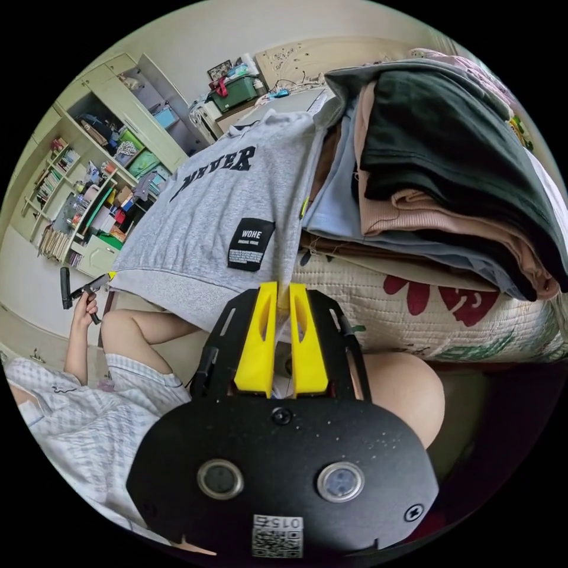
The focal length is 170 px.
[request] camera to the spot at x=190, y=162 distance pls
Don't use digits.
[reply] fifty-five centimetres
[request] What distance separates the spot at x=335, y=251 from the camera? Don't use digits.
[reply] twenty-two centimetres
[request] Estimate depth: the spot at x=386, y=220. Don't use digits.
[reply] fourteen centimetres
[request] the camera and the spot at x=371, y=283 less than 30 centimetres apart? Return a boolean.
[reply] true
